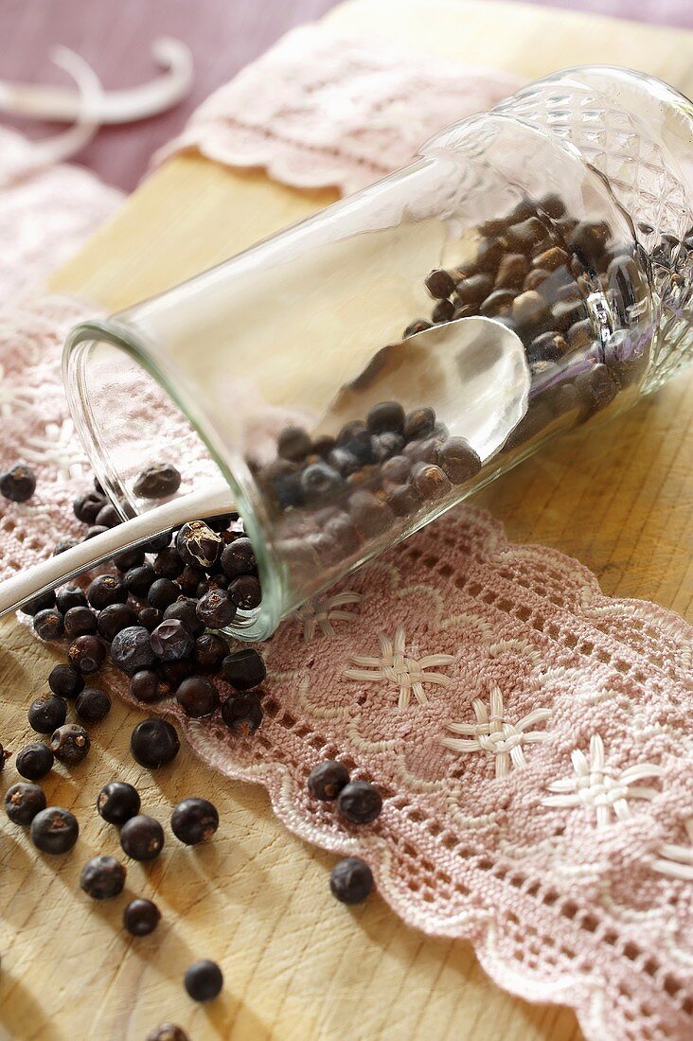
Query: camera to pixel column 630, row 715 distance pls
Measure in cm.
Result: 27.5 cm
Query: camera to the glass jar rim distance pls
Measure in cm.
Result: 24.9 cm
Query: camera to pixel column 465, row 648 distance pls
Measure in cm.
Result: 29.1 cm
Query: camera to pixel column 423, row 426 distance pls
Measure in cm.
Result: 27.8 cm
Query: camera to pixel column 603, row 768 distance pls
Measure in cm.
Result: 26.8 cm
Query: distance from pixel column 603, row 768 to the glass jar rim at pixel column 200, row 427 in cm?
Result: 9.1 cm
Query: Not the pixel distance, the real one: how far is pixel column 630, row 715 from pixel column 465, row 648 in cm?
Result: 3.4 cm
